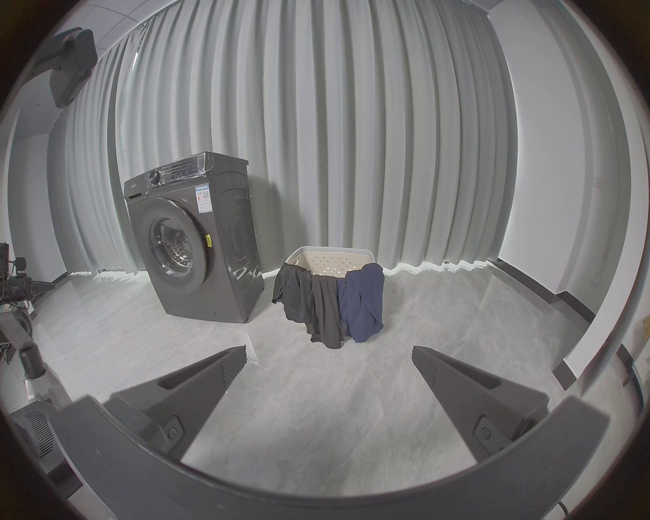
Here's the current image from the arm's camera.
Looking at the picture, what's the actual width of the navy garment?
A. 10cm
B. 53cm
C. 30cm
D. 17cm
D
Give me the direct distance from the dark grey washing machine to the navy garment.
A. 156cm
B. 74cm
B
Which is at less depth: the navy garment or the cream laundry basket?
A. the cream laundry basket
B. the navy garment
B
